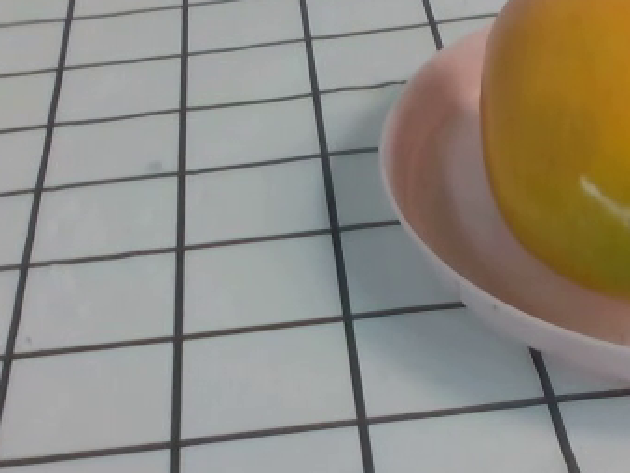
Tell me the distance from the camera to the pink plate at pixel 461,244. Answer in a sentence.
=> The pink plate at pixel 461,244 sits about 33.3 centimetres away.
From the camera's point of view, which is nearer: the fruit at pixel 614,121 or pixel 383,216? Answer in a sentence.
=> The fruit at pixel 614,121 is closer to the camera.
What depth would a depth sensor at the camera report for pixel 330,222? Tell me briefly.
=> Roughly 35.3 centimetres.
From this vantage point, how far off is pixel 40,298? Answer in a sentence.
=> The depth is 33.7 centimetres.
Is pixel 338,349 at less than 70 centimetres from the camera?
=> yes
